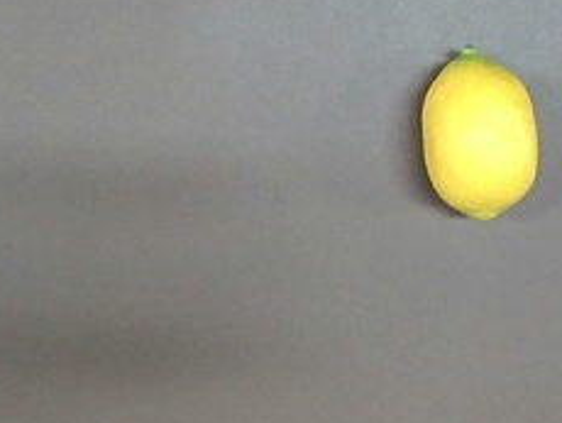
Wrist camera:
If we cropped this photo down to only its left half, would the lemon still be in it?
No.
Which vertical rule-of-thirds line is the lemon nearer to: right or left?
Right.
